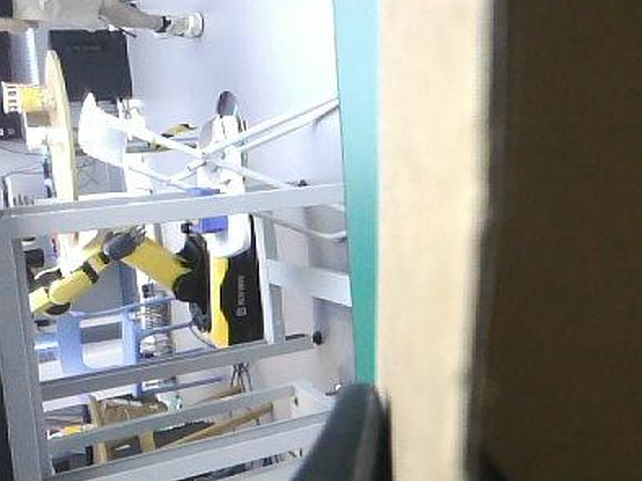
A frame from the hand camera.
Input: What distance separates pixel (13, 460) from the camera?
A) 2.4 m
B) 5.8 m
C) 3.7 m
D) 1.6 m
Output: D)
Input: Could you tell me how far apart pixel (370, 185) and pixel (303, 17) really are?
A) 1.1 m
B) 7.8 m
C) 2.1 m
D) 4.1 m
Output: C)
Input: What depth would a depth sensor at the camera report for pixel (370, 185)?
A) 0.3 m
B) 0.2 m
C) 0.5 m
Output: C)
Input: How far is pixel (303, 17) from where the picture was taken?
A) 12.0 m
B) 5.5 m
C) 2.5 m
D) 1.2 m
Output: C)
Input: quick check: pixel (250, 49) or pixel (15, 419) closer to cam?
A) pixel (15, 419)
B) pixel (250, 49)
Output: A)
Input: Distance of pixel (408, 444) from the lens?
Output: 0.1 m
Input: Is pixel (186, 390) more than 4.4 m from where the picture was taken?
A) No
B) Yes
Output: A)
